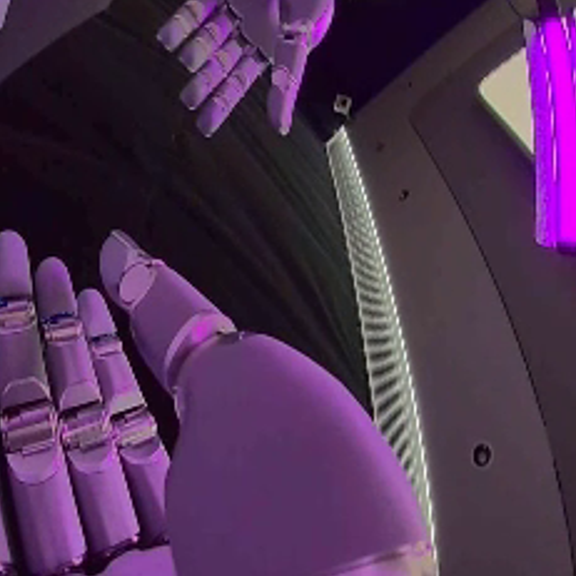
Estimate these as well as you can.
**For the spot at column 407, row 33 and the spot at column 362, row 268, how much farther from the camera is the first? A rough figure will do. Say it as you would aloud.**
forty-nine centimetres

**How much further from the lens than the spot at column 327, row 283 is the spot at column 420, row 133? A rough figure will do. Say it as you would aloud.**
fifty-nine centimetres

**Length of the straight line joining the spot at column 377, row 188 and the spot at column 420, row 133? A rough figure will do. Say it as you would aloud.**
forty-five centimetres

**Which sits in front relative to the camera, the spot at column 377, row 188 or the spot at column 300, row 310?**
the spot at column 300, row 310

